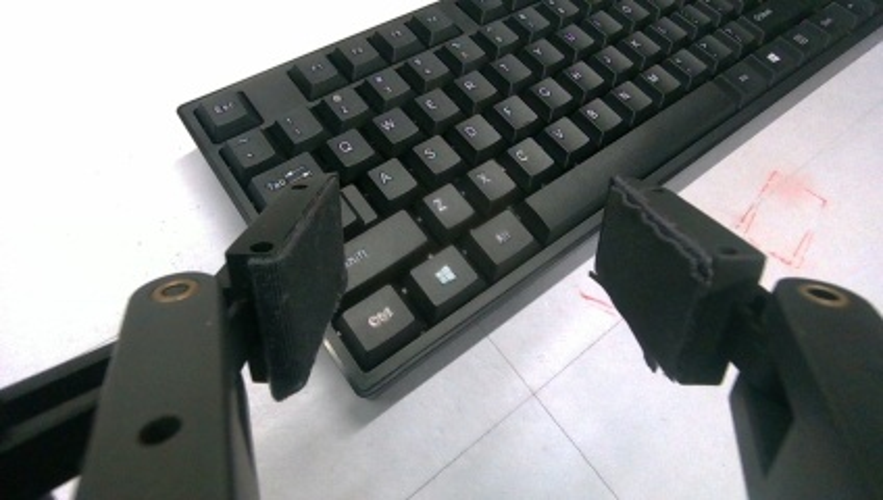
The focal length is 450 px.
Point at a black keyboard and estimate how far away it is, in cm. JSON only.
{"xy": [475, 111], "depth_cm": 17.5}
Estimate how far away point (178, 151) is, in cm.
17.6
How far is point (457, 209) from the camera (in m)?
0.150
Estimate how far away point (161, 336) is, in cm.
6.5
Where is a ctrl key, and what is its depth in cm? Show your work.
Position in the image: (377, 326)
Endpoints: (349, 347), (405, 307)
Size in the image = √((405 - 349)² + (347 - 307)²) = 69 px
Actual size ≈ 2.0 cm
Depth = focal length · actual size / size in the image = 450 · 2.0 / 69 = 13.0 cm
